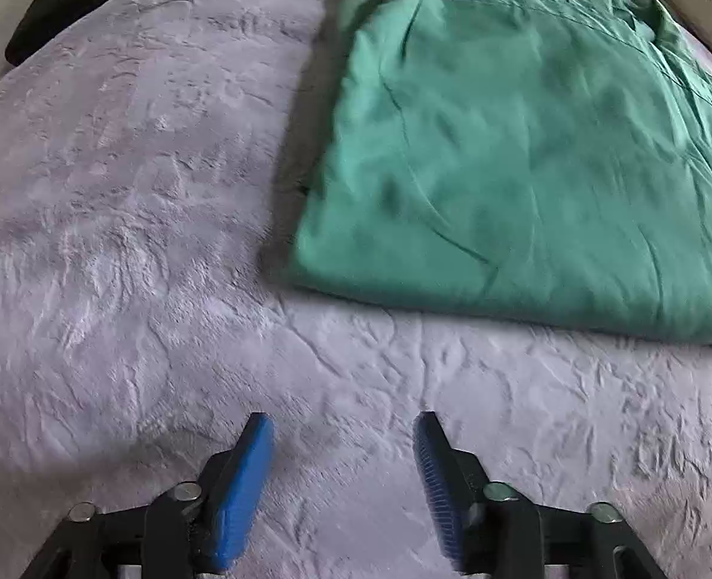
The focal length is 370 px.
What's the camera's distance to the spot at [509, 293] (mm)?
about 226 millimetres

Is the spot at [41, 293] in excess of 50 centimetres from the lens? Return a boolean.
false

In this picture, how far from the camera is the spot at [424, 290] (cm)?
about 22.9 centimetres

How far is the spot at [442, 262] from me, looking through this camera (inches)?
about 9.1 inches

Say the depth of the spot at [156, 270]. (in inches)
about 9.7 inches

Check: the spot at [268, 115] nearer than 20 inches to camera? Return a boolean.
true

